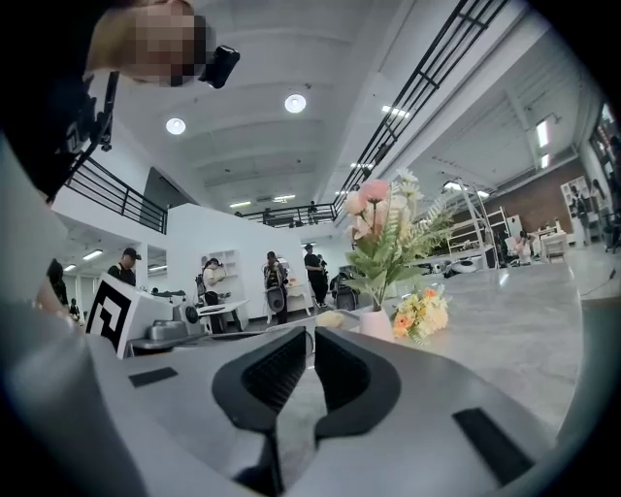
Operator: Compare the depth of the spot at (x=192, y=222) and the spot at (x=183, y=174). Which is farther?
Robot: Looks like the spot at (x=183, y=174).
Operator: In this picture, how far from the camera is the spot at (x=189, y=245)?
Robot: I'd estimate 3.21 m.
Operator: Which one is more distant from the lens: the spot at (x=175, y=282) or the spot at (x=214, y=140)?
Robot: The spot at (x=214, y=140) is more distant.
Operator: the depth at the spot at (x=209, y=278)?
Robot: It's 2.38 m away.
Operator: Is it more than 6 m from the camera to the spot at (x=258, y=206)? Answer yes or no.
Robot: Yes
